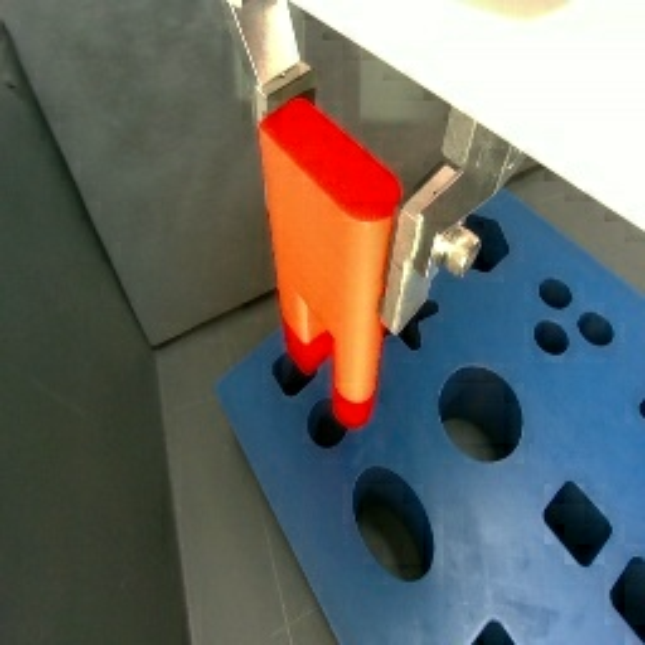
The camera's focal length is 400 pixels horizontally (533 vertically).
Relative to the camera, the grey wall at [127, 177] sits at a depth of 0.29 metres.
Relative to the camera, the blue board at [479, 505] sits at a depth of 0.19 metres.
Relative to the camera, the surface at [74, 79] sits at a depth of 0.28 metres.
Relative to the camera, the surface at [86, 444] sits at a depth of 0.21 metres.
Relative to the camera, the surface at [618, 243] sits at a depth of 0.32 metres.
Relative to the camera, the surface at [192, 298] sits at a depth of 0.31 metres.
